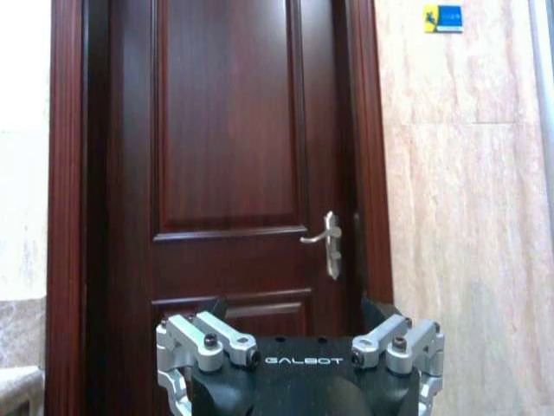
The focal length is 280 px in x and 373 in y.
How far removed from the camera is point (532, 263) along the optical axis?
801 millimetres

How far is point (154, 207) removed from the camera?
792 millimetres

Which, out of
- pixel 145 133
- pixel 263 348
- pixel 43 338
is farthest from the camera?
pixel 145 133

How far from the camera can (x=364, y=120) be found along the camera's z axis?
772mm

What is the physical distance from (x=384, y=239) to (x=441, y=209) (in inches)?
7.43

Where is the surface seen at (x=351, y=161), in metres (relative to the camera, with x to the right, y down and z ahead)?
(0.194, -0.100, 0.814)

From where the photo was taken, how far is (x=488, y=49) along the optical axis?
2.792ft

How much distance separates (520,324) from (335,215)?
0.554 m

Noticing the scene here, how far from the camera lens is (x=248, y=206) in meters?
0.827

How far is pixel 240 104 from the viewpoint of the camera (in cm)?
85.1

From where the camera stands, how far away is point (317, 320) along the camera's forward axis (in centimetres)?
82.1

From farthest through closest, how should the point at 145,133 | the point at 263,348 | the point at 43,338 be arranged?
the point at 145,133 > the point at 43,338 > the point at 263,348

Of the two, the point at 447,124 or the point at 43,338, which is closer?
the point at 43,338

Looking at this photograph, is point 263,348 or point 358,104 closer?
point 263,348

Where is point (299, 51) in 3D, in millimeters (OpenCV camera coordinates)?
(51, -366, 885)

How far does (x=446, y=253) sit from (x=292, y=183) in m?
0.453

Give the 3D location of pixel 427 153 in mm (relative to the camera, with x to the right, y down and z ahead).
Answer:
(405, -114, 799)

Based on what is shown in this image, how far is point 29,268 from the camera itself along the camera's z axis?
0.653 m

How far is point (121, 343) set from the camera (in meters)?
0.749

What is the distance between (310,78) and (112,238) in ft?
2.199

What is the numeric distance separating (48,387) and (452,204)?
1059mm

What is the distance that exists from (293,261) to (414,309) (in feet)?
1.116

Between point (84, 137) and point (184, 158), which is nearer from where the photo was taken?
point (84, 137)
